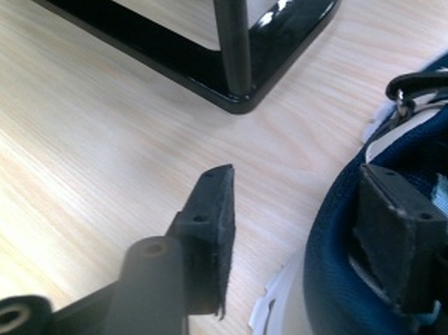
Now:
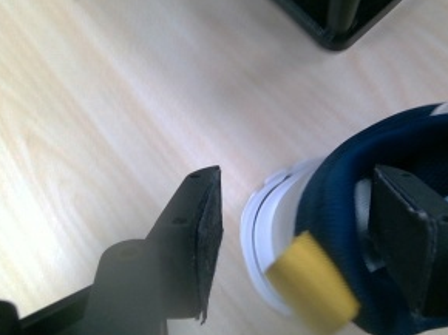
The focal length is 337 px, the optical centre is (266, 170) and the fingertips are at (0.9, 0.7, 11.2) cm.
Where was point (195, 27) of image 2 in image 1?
[106, 114]
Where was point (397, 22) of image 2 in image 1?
[293, 81]
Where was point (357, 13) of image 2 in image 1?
[252, 77]
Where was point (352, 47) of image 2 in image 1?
[259, 106]
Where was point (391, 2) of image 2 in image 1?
[282, 65]
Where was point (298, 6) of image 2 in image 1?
[199, 82]
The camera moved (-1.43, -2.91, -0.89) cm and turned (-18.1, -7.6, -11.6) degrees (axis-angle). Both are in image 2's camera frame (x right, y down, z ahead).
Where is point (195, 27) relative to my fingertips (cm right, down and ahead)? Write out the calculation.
In image 1: (106, 114)
Lens distortion: small
Corrected for the turn = (106, 114) rotated by (18.1, 7.6, 11.6) degrees = (168, -29)
Parallax in y = -29 - 27 = -56 px
Pixels from centre = -29 - 170 = -199 px
Depth = (focal length * move down - pixels from centre * move ahead) / parallax = (337 * (-2.91) - (-199) * (-0.89)) / (-56) = (-980.67 - 177.11) / (-56) = -1157.78 / (-56) = 20.7 cm
Right of the camera = (x - centre x) * depth / focal length = (195 - 266) * 20.7 / 337 = -4.4 cm
Down from the camera = (y - centre y) * depth / focal length = (27 - 170) * 20.7 / 337 = -8.8 cm
From the fingertips = (right, down, depth) - fingertips = (-4.4, -8.8, 20.7) - (0.9, 0.7, 11.2) = (-5.3, -9.5, 9.5) cm
Between the fingers? no
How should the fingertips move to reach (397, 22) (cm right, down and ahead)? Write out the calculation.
In image 1: (293, 81)
Lens distortion: small
Corrected for the turn = (293, 81) rotated by (18.1, 7.6, 11.6) degrees = (379, -37)
Parallax in y = -37 - 22 = -59 px
Pixels from centre = -37 - 170 = -207 px
Depth = (focal length * move down - pixels from centre * move ahead) / parallax = (337 * (-2.91) - (-207) * (-0.89)) / (-59) = (-980.67 - 184.23) / (-59) = -1164.9 / (-59) = 19.7 cm
Right of the camera ~ 7.7 cm
Down from the camera ~ -8.8 cm
From the fingertips = (right, down, depth) - fingertips = (7.7, -8.8, 19.7) - (0.9, 0.7, 11.2) = (6.8, -9.5, 8.5) cm
Between the fingers? no
